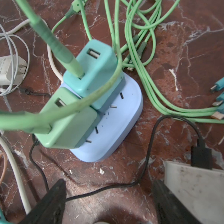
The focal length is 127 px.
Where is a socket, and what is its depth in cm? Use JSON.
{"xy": [113, 131], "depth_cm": 12.5}
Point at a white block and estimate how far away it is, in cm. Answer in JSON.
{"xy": [210, 193], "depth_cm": 9.3}
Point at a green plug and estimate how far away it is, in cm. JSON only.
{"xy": [68, 124], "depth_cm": 9.0}
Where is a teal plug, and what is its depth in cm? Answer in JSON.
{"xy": [96, 67], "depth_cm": 9.0}
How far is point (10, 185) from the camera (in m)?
0.188
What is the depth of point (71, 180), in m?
0.159
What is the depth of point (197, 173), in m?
0.098
